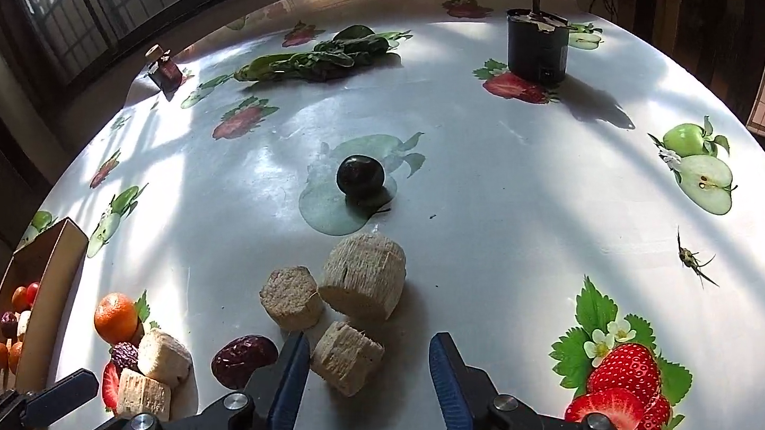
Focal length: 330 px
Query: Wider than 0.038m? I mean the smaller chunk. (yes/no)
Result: no
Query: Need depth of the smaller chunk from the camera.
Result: 0.115m
